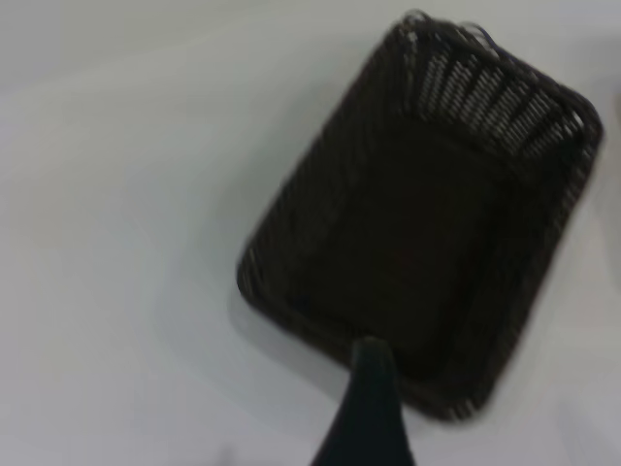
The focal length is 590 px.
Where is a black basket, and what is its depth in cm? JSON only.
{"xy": [412, 230], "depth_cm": 55.0}
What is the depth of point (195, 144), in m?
0.576
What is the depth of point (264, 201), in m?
0.559
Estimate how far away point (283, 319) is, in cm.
40.8
